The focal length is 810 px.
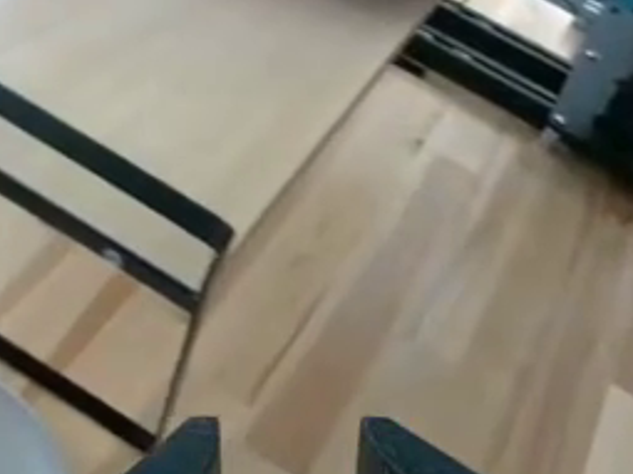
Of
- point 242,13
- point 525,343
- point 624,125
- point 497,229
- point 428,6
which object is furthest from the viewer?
point 624,125

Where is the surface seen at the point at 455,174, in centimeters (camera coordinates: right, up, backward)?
(9.7, 4.3, -59.7)

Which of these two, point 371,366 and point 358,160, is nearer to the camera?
point 371,366

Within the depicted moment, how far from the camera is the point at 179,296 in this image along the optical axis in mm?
278

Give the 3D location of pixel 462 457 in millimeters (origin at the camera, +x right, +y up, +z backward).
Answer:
(80, -122, -444)

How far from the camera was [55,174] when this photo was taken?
0.950 ft

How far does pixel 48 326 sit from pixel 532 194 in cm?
36.4

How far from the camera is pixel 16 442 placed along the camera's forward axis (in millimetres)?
360

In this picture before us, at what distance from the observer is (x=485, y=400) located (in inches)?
18.67

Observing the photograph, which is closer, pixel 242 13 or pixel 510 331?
pixel 242 13

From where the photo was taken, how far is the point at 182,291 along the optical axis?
0.277 metres

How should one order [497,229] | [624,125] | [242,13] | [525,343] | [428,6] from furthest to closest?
[624,125]
[497,229]
[525,343]
[428,6]
[242,13]

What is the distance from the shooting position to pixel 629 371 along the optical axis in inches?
20.66

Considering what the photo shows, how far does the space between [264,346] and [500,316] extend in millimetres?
161

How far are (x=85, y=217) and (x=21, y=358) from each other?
0.490 feet

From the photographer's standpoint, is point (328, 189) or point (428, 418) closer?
point (428, 418)

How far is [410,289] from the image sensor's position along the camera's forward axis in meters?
0.512

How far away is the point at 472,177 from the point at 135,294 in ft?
0.898

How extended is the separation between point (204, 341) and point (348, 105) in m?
0.155

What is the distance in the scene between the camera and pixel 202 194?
1.003 feet

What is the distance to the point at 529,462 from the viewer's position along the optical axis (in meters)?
0.455

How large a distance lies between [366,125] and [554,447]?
263 millimetres

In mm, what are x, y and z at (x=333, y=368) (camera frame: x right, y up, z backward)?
(9, -75, -455)
